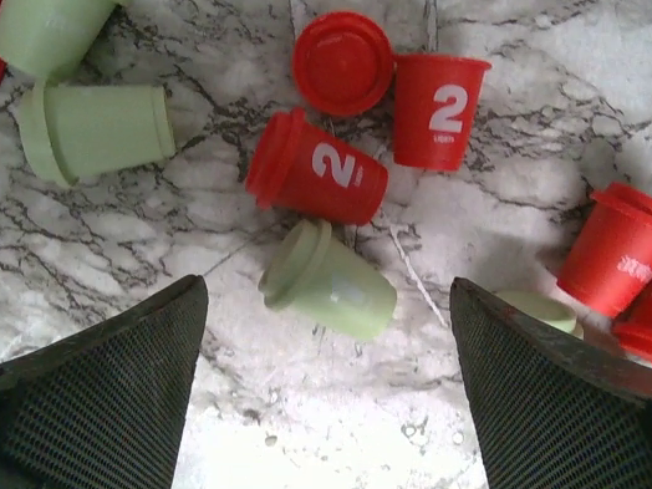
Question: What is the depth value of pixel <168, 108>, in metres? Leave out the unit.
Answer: 0.181

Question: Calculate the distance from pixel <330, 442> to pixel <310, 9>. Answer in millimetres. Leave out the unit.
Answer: 171

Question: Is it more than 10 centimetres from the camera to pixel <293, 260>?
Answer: yes

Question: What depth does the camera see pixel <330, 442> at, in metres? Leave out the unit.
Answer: 0.201

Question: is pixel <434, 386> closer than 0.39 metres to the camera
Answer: yes

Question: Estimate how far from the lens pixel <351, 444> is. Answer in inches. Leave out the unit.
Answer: 8.0

